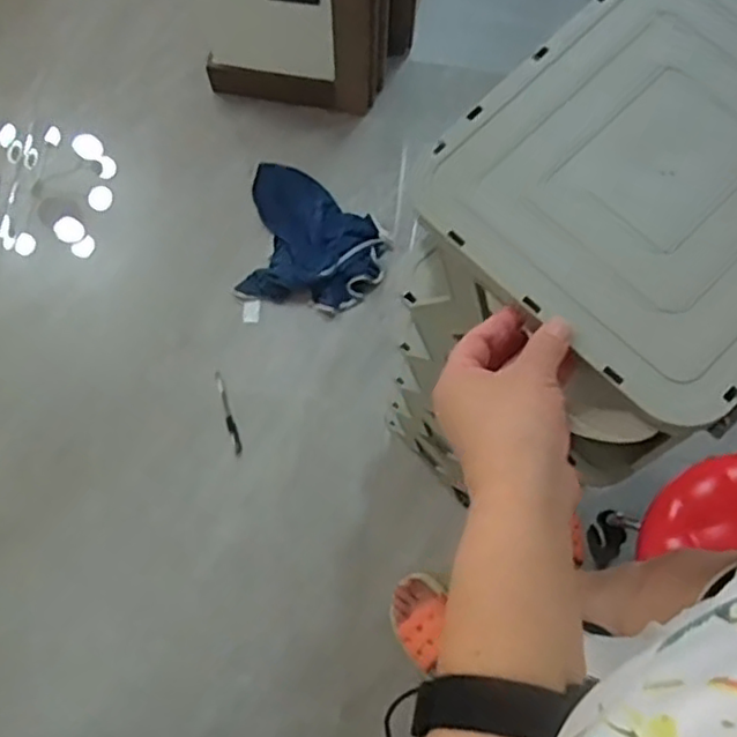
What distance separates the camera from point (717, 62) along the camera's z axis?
19.01 inches

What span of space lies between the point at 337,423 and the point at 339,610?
31.2cm

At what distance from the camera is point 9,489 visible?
1.25 metres

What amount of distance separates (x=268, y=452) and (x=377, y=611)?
1.051 feet

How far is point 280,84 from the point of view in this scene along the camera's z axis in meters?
1.39

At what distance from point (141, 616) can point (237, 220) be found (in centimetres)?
69.6

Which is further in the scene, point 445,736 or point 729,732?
point 445,736

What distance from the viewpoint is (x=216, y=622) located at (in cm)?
120.3

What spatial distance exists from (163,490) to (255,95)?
2.476 ft

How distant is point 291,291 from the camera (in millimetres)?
1317

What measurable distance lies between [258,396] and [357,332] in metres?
0.21

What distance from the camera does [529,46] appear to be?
1.54 metres

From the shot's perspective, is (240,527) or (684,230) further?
(240,527)

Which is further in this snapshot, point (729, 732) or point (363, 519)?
point (363, 519)

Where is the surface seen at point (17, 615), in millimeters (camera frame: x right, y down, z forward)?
(-555, 390, 1184)

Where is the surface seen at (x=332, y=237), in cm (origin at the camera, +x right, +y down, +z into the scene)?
(-6.6, -23.7, 135.2)

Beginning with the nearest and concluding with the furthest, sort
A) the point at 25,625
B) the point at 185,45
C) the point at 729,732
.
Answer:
the point at 729,732
the point at 25,625
the point at 185,45

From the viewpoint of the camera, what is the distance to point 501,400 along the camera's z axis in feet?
1.21

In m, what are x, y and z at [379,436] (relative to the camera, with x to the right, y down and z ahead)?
(0.019, 0.119, 1.315)

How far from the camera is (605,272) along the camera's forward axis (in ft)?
1.44

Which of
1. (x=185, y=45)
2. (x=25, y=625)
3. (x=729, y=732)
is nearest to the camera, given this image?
(x=729, y=732)

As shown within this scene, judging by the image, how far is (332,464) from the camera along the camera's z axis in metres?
1.29

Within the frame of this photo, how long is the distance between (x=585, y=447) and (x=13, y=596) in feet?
3.27
